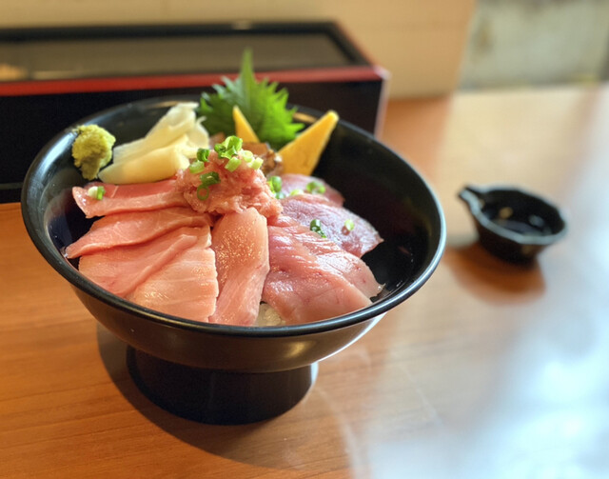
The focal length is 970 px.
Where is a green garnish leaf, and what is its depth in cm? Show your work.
Pixel: (250, 106)
Opposite edges: (204, 92), (303, 126)
Size in pixels = √((303 - 204)² + (126 - 92)²) = 105 px
True size ≈ 5.4 cm
Distance from the camera = focal length × true size / size in pixels = 970 × 5.4 / 105 = 49.9 cm
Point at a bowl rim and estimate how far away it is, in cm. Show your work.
Pixel: (215, 327)
Opposite edges: (21, 209), (423, 281)
Size in pixels = √((423 - 21)² + (281 - 209)²) = 408 px
True size ≈ 15.5 cm
Distance from the camera = focal length × true size / size in pixels = 970 × 15.5 / 408 = 36.9 cm
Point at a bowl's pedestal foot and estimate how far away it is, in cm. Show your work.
Pixel: (218, 390)
Opposite edges: (132, 377), (302, 398)
Size in pixels = √((302 - 132)² + (398 - 377)²) = 171 px
True size ≈ 7.4 cm
Distance from the camera = focal length × true size / size in pixels = 970 × 7.4 / 171 = 42.0 cm
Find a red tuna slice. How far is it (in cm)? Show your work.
Pixel: (134, 228)
Opposite edges: (66, 249), (206, 214)
Size in pixels = √((206 - 66)² + (249 - 214)²) = 144 px
True size ≈ 6.3 cm
Distance from the camera = focal length × true size / size in pixels = 970 × 6.3 / 144 = 42.4 cm
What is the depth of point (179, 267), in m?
0.401
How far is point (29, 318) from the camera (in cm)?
45.5
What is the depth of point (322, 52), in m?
0.619
